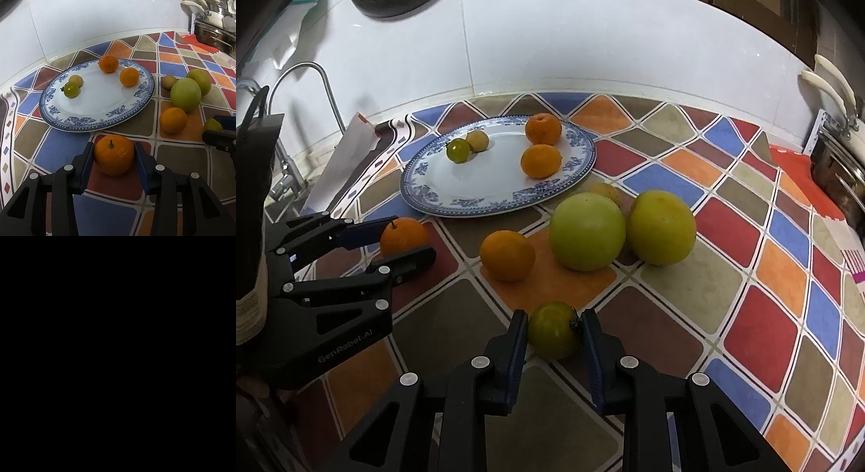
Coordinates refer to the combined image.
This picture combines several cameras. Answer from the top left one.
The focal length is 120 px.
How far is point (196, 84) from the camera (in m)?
0.14
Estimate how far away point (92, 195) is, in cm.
10.3
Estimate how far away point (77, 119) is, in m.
0.16
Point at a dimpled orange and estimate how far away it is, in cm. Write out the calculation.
Location: (114, 154)
Edges: (94, 155), (134, 155)
Size in pixels = 134 - 94 = 40 px
Actual size ≈ 3.6 cm
Depth = focal length · actual size / size in pixels = 120 · 3.6 / 40 = 10.8 cm
